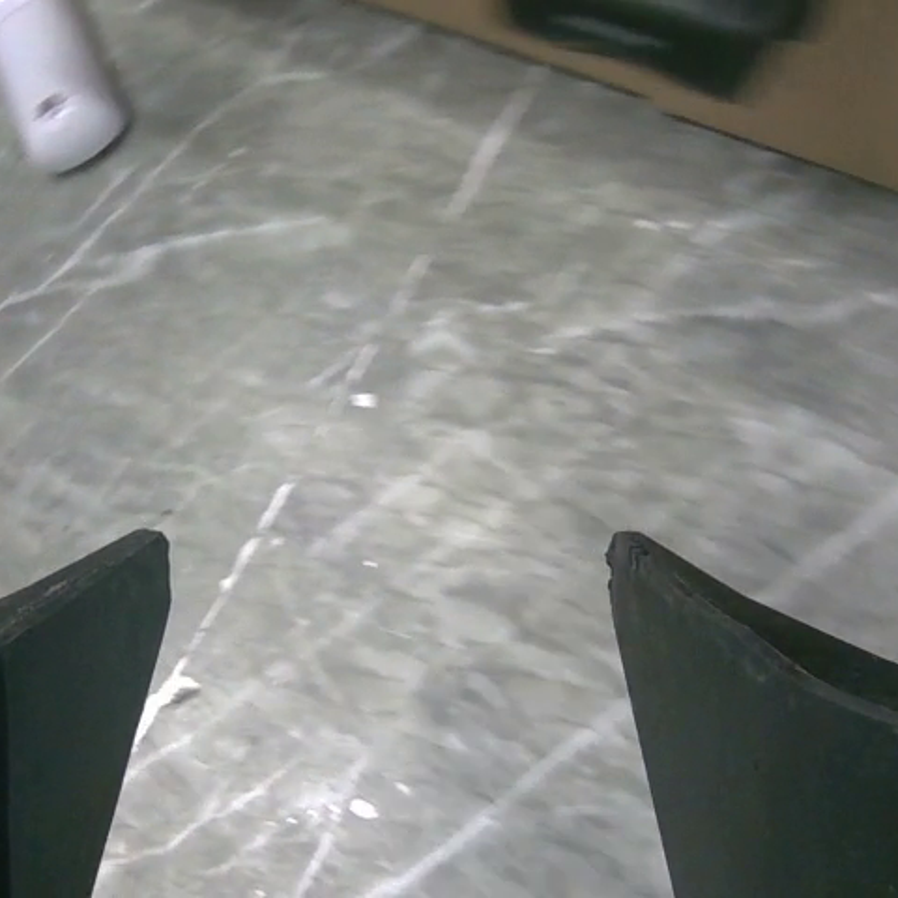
Question: From the wrist camera view, how far is the white remote control from the fingertips?
A) 18in
B) 5in
C) 7in
D) 11in
Answer: D) 11in

